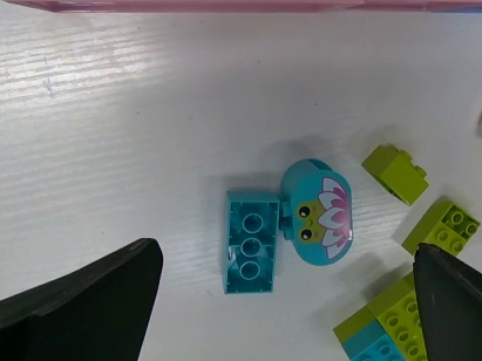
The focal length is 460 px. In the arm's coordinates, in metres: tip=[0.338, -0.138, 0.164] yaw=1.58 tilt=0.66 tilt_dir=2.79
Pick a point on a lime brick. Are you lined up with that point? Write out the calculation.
Lime brick: pixel (389, 165)
Spot straight below the gripper: (227, 163)
Gap right in the picture ≈ 0.097 m
Gap up in the picture ≈ 0.000 m
Picture right, in the arm's axes = (cos(yaw), sin(yaw)) = (cos(1.58), sin(1.58)) = (-0.009, 1.000)
Picture up, in the arm's axes = (-sin(yaw), cos(yaw)) = (-1.000, -0.009)
Move = gap right × picture right + gap up × picture up = 0.097 × (-0.009, 1.000) + 0.000 × (-1.000, -0.009) = (-0.001, 0.097) m
Goal = tip + move = (0.338, -0.138) + (-0.001, 0.097) = (0.337, -0.041) m
Length of the move = √((-0.001)² + 0.097²) = 0.097 m
Lined up (within 0.02 m)? 0.097 ≥ 0.02, so no
